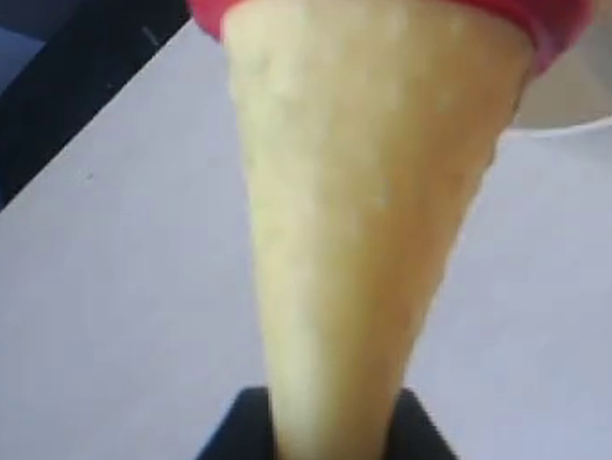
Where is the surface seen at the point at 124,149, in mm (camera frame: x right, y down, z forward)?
(-110, -49, 536)

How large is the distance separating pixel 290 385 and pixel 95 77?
807 millimetres

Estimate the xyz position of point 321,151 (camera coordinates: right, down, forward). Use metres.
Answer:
(0.002, -0.009, 0.099)

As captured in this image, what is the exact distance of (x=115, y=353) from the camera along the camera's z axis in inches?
20.34

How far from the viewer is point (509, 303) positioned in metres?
0.37

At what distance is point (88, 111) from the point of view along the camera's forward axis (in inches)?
34.09

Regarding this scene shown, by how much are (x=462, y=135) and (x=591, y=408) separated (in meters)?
0.27

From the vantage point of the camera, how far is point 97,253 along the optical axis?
53.9cm

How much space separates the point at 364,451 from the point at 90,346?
0.45 meters

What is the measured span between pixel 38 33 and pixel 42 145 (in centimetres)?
11.5

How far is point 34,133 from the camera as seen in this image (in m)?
0.93

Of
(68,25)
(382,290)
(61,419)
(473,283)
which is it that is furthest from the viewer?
(68,25)

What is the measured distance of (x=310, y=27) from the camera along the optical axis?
0.10 metres

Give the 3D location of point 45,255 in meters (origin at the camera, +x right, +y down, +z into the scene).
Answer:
(-0.167, 0.016, 0.571)

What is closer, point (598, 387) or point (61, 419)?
point (598, 387)

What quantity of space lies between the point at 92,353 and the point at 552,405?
0.29 metres

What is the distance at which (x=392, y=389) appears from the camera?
0.10 metres

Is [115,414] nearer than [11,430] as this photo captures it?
Yes

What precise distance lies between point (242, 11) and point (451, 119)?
0.090 ft

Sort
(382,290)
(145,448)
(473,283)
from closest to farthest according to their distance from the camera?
(382,290), (473,283), (145,448)

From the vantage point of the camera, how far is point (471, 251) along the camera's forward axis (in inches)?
15.03

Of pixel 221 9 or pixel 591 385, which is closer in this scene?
pixel 221 9

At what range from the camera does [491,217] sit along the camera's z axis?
379 mm
